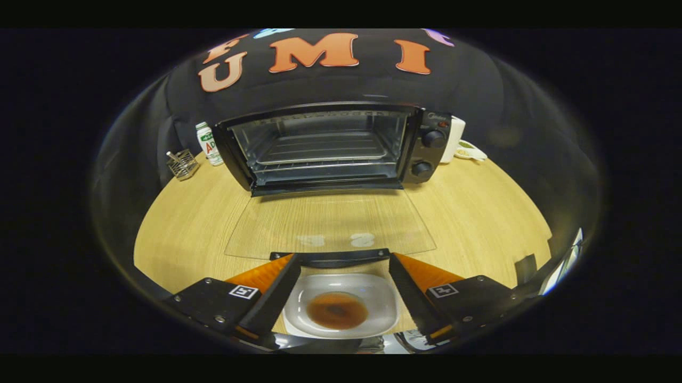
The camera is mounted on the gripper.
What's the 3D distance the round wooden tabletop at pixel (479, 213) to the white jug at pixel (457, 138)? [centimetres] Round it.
~22 cm
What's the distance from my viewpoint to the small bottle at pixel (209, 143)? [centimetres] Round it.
~42 cm
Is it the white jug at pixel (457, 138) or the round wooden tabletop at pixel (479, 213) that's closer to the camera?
the round wooden tabletop
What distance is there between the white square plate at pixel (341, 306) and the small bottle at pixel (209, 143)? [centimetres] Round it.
~62 cm
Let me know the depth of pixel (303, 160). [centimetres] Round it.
~30 cm
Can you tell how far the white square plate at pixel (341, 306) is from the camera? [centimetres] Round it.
~18 cm
